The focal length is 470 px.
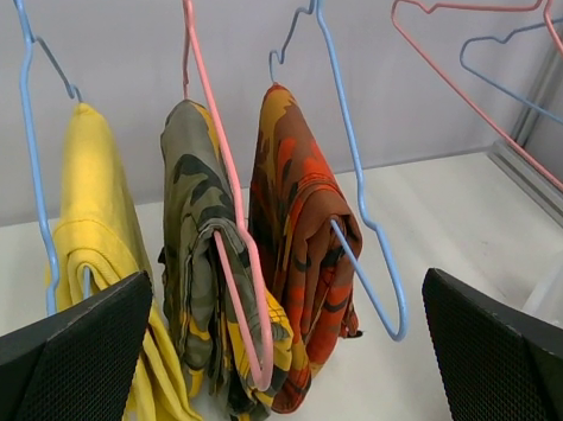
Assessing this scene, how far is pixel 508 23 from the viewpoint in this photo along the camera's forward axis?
79.5cm

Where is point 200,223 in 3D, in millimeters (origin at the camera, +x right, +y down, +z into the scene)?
(-55, 9, 317)

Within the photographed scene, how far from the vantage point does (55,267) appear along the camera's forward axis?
1.025 feet

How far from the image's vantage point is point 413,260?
71.4cm

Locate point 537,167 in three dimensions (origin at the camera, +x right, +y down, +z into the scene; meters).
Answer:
(0.474, -0.079, 0.847)

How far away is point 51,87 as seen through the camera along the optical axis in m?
0.633

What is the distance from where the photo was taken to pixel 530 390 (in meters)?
0.081

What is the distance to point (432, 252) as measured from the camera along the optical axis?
72.9 centimetres

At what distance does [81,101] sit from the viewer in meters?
0.649

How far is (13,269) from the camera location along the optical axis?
0.669 m

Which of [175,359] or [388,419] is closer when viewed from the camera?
[175,359]

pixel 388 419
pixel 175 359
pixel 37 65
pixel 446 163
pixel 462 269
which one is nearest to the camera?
pixel 175 359

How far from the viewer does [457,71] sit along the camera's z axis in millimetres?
831

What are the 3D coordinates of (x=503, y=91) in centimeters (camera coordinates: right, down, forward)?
(43.0, -23.0, 89.4)

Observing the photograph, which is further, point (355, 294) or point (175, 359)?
point (355, 294)

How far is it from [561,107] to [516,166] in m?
0.153

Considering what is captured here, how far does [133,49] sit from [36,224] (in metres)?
0.323

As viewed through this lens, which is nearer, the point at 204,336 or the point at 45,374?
the point at 45,374

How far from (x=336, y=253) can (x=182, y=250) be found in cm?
11.5

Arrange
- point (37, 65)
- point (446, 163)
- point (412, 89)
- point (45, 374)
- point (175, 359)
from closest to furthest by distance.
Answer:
point (45, 374), point (175, 359), point (37, 65), point (412, 89), point (446, 163)

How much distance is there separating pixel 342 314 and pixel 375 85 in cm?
49.0

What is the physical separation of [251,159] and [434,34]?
0.367 meters

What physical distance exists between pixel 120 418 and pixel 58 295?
0.780ft
